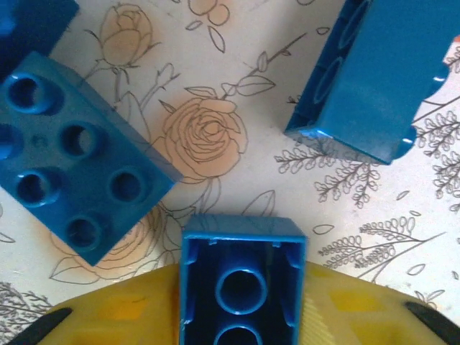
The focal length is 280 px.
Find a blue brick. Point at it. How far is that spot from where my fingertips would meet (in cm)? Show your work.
Where the fingertips would meet: at (237, 275), depth ≈ 9.4 cm
Blue brick: at (242, 249), depth ≈ 8.2 cm
Ahead = object depth - fingertip depth = 8.2 - 9.4 = -1.2 cm
Right of the fingertips ≈ 0.1 cm
Down from the fingertips ≈ -1.2 cm
Distance = √(ahead² + right² + down²) = √((-1.2)² + 0.1² + (-1.2)²) = 1.7 cm
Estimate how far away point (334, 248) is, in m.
0.095
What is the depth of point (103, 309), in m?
0.068
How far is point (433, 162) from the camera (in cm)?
9.3
